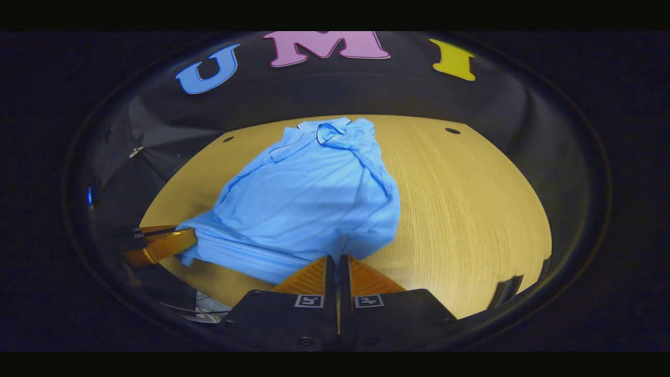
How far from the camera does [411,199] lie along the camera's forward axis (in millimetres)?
250

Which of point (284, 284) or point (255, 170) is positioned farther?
point (255, 170)

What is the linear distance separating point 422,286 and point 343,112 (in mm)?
672

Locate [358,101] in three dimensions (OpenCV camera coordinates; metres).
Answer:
(0.090, -0.434, 0.485)

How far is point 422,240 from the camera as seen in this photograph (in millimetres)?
199

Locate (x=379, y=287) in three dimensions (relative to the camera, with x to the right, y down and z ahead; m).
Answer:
(0.030, 0.066, 0.088)

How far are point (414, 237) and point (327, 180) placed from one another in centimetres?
19.2

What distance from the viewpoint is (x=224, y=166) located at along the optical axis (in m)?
0.403

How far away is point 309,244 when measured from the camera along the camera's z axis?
0.212 m

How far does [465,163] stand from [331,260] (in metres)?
0.428

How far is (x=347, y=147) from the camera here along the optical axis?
362mm

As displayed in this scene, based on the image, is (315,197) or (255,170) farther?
(255,170)

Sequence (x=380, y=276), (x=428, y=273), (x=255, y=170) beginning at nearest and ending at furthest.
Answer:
(x=380, y=276)
(x=428, y=273)
(x=255, y=170)

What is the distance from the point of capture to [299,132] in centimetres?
45.6

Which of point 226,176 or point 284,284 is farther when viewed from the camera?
point 226,176

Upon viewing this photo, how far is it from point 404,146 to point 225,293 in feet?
1.737

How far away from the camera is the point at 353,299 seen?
73 mm

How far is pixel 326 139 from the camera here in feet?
1.307

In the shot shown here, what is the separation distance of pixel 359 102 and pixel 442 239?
585mm

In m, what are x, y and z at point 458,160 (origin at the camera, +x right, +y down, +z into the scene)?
(0.335, -0.125, 0.308)

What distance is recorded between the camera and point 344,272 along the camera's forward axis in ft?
0.375

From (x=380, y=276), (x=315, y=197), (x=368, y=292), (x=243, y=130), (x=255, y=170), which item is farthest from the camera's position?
(x=243, y=130)

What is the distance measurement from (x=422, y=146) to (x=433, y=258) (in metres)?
0.331
